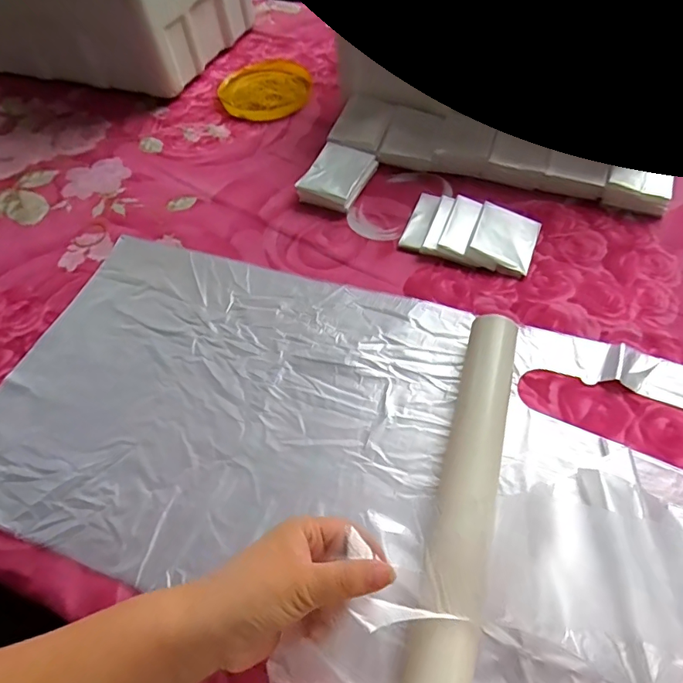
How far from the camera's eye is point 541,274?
1.528ft

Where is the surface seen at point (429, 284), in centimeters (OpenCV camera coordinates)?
(8.7, -5.6, 46.7)

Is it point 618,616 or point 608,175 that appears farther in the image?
point 608,175

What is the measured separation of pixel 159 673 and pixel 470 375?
0.282m

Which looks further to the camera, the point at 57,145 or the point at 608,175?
the point at 57,145

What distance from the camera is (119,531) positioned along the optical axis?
360 mm

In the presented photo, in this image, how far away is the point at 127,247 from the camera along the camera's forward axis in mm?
533

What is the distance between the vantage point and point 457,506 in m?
0.322

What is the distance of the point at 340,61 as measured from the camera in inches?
23.08

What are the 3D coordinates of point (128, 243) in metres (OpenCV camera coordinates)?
(-0.241, -0.111, 0.535)

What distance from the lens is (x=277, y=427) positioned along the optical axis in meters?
0.398

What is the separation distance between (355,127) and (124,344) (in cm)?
36.3

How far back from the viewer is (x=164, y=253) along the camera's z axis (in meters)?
0.520

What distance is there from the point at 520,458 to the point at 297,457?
17.6 cm

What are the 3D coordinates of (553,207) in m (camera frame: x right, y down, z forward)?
(0.231, -0.146, 0.516)

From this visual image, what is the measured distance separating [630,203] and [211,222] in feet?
1.506

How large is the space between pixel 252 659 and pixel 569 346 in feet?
1.123

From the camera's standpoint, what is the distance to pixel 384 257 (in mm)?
496

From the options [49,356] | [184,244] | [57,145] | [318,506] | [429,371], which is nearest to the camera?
[318,506]

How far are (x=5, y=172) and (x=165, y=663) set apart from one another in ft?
2.076

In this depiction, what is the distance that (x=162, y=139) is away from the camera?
637 mm

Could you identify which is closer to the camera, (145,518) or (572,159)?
(145,518)

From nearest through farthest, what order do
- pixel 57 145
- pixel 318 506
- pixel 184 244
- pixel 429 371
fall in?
pixel 318 506 → pixel 429 371 → pixel 184 244 → pixel 57 145
